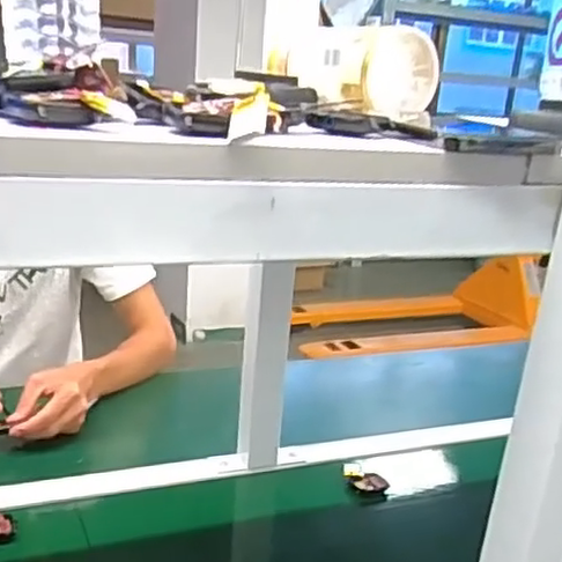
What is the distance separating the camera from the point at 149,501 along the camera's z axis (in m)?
0.990

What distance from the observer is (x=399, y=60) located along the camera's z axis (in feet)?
2.018

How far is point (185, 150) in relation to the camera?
35.4cm

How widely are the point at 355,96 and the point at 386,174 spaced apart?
22.1cm

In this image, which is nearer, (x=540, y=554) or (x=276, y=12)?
(x=540, y=554)

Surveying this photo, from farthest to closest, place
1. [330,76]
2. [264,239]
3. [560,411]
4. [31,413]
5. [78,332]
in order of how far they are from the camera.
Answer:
1. [78,332]
2. [31,413]
3. [330,76]
4. [560,411]
5. [264,239]

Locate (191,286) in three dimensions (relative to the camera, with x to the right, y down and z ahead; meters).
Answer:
(-0.336, 0.029, 2.851)

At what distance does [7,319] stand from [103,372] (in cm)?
18.9

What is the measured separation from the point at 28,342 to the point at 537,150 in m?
0.877

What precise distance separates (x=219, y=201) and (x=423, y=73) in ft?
1.012

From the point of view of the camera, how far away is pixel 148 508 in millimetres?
989

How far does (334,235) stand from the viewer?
0.396m

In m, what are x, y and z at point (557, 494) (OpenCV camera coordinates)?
(0.175, 0.135, 0.465)

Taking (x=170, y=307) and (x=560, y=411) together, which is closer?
(x=560, y=411)

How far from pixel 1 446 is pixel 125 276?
322 mm

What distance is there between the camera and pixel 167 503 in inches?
39.15

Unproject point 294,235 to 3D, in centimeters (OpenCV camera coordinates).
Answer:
(0.6, -2.1, 38.6)

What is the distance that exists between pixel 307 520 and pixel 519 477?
671 millimetres

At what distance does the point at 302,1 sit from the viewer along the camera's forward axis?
30.58 inches

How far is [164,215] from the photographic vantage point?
1.177ft

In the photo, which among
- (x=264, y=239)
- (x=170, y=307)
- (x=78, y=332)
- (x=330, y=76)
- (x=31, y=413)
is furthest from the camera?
(x=170, y=307)

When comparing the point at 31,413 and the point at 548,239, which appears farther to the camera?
the point at 31,413

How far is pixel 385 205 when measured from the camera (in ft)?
1.336
